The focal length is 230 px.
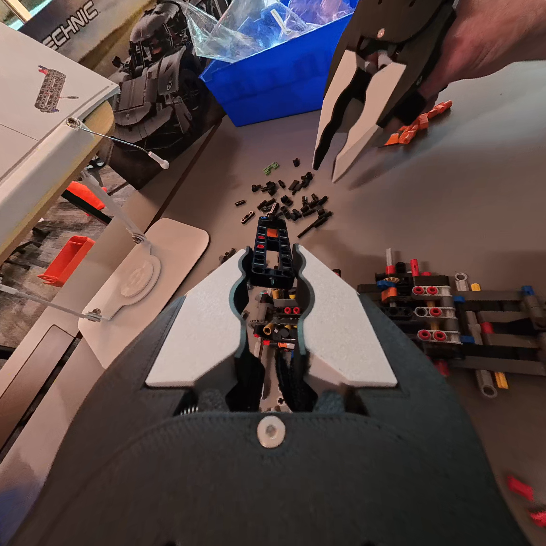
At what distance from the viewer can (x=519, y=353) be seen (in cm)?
14.6

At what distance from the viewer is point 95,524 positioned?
0.124 ft

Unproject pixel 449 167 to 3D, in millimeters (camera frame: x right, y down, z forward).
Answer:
(182, -109, 237)

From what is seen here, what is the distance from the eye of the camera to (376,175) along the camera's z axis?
271 millimetres

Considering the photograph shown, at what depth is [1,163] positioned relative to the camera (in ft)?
0.680

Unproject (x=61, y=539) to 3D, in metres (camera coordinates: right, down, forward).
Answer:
(-0.034, 0.043, 0.036)

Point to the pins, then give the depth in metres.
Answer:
(289, 201), 0.305 metres

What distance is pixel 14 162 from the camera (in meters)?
0.211

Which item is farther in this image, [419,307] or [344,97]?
[344,97]

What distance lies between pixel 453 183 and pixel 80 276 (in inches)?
24.04

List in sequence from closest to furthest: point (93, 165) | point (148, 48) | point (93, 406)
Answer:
1. point (93, 406)
2. point (148, 48)
3. point (93, 165)

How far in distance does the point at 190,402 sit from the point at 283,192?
1.000 feet

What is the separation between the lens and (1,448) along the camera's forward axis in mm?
308

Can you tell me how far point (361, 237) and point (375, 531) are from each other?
9.06 inches

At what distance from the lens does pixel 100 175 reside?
3.336 metres

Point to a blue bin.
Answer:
[274,80]

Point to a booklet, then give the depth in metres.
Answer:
(38, 88), 0.244 metres

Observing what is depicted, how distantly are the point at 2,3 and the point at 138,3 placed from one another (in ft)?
21.925

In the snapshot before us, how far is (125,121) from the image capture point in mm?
455

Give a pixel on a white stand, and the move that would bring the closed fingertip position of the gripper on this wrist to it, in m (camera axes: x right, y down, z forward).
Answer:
(165, 251), offset (-0.173, -0.020, 0.217)

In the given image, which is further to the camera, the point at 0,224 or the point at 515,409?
the point at 0,224

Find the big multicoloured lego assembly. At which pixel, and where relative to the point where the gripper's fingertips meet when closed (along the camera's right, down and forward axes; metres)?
(443, 310), offset (0.112, 0.040, 0.000)
